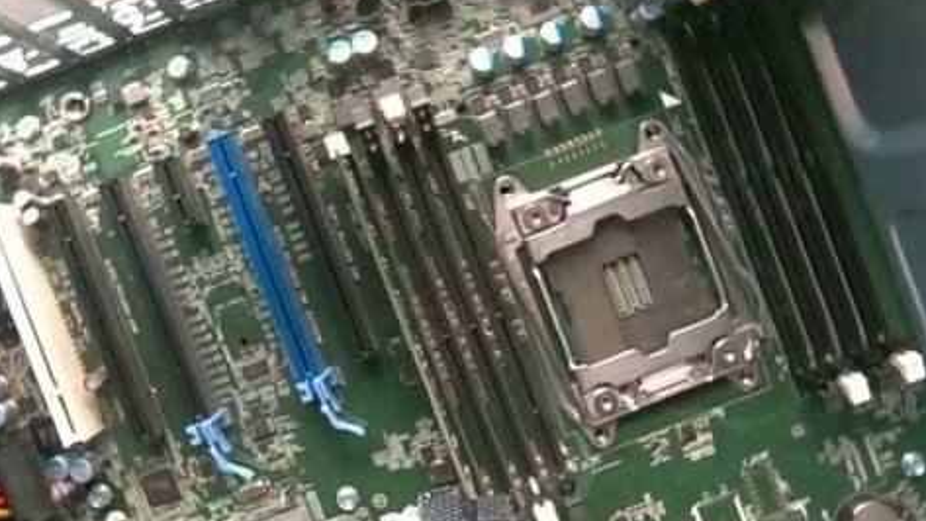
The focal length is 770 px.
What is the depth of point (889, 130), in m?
0.26
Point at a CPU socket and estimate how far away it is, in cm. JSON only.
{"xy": [623, 263], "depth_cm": 27.6}
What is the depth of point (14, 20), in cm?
22.5
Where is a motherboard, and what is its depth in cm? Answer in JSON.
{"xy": [494, 216], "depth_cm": 27.6}
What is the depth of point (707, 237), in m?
0.28
